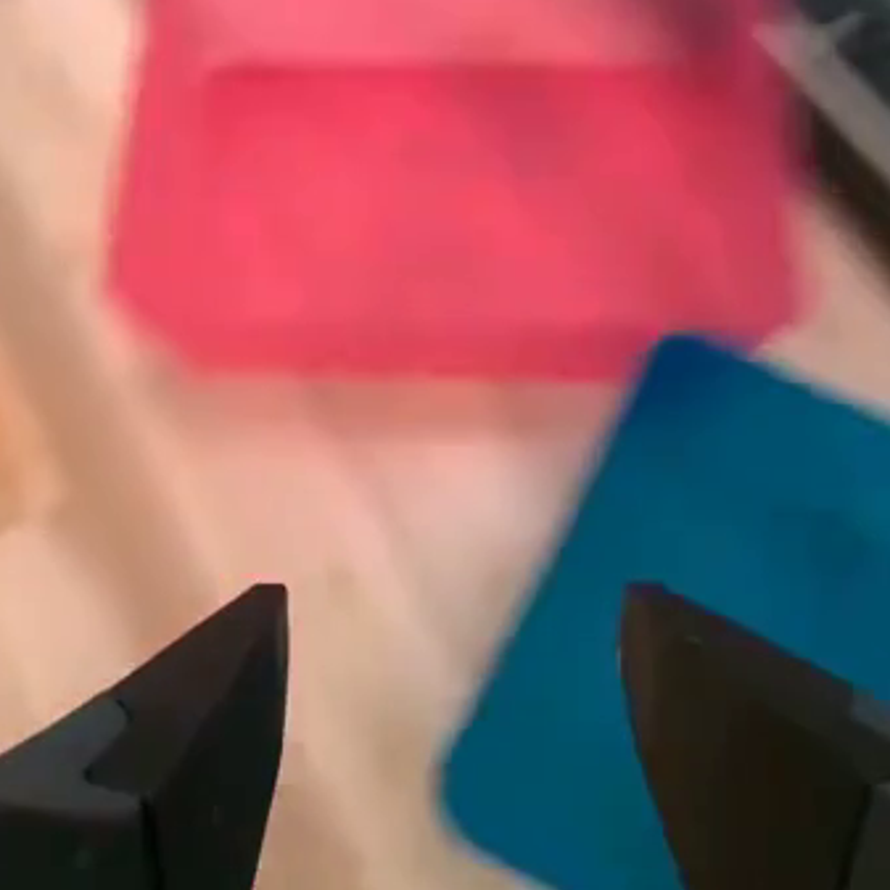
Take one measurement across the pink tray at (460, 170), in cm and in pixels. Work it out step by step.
Physical size: about 25.2 cm
Opposite edges: (122, 179), (790, 179)
Size in pixels = 790 - 122 = 668 px
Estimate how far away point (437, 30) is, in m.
0.42
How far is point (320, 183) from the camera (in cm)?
40.0
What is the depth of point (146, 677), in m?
0.08
